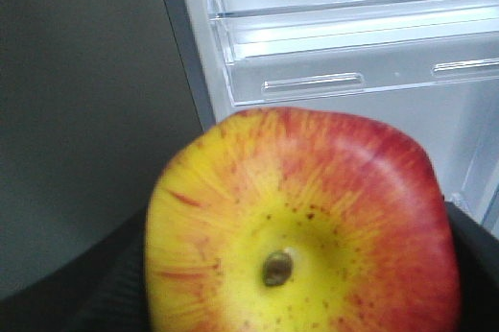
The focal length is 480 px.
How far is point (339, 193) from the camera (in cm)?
9.1
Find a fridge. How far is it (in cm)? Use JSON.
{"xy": [451, 21], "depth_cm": 42.1}
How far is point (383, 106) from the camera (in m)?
0.516
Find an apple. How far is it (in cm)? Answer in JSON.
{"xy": [299, 237], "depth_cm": 9.1}
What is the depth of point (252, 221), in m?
0.090
